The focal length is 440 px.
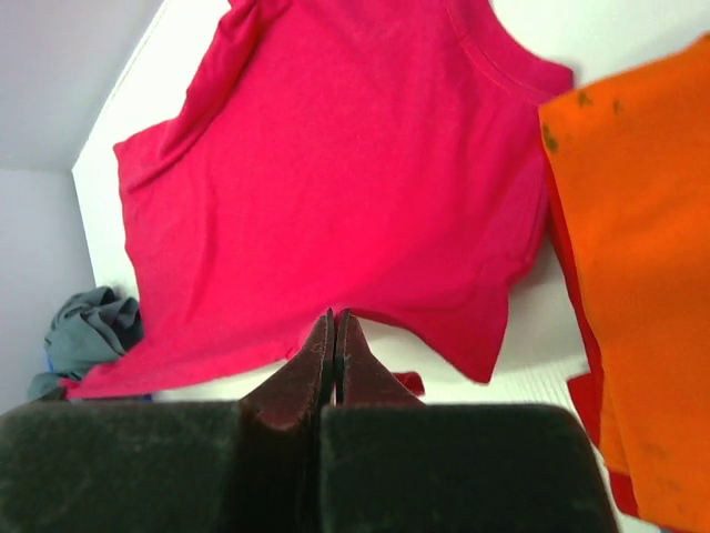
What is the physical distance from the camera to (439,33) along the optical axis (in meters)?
0.31

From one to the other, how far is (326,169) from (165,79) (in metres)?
0.34

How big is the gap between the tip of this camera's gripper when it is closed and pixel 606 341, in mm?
130

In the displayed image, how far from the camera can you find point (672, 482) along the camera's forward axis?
0.19 meters

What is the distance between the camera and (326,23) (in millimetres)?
380

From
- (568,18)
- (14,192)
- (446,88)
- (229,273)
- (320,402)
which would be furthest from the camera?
(14,192)

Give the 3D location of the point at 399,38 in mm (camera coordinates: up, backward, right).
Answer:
(176, -330, 32)

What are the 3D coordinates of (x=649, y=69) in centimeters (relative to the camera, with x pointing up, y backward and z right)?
(7.8, -16.8, 11.4)

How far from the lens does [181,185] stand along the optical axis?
0.57 m

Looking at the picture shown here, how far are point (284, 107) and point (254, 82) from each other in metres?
0.06

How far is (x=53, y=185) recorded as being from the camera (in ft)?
2.90

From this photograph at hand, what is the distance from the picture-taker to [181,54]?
21.57 inches

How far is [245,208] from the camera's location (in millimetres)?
478

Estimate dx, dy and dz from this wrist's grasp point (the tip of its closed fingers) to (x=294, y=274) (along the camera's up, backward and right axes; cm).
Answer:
(1.4, -28.2, -5.7)

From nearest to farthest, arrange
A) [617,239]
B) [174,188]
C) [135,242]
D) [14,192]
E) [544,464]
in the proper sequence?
[544,464] < [617,239] < [174,188] < [135,242] < [14,192]

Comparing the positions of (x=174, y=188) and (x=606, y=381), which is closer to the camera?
(x=606, y=381)

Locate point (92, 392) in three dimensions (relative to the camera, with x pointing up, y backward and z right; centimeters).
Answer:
(-16.8, -58.7, -36.2)

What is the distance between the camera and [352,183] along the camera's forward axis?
372 mm

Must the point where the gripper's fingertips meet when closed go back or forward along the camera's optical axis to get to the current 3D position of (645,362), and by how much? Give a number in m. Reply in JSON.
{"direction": "forward", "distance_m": 0.038}

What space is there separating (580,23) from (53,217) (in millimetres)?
967

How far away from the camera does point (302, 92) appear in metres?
0.41

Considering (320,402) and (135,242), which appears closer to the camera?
(320,402)

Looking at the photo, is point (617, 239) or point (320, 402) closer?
point (320, 402)

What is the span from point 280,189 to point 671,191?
0.34 meters

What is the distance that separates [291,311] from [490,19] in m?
0.30

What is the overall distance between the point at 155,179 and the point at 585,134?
22.97 inches

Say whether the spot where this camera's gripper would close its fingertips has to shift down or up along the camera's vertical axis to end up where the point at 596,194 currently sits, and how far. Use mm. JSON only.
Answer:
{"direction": "up", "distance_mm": 52}
